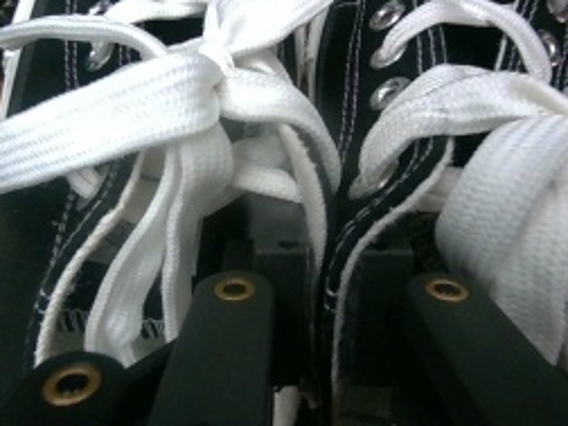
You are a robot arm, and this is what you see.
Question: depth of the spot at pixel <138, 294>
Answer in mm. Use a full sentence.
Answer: The estimated depth of the spot at pixel <138, 294> from the camera is 96 mm.

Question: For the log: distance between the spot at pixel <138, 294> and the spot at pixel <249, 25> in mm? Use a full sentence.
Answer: The distance of the spot at pixel <138, 294> from the spot at pixel <249, 25> is about 57 mm.

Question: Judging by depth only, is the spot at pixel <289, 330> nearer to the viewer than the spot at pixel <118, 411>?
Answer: No.

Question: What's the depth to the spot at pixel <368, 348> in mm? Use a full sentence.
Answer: From where the picture was taken, the spot at pixel <368, 348> is about 83 mm away.

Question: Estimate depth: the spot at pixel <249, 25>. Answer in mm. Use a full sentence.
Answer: In camera coordinates, the spot at pixel <249, 25> has a depth of 95 mm.

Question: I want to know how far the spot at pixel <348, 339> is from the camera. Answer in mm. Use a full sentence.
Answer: The range from the camera to the spot at pixel <348, 339> is 84 mm.

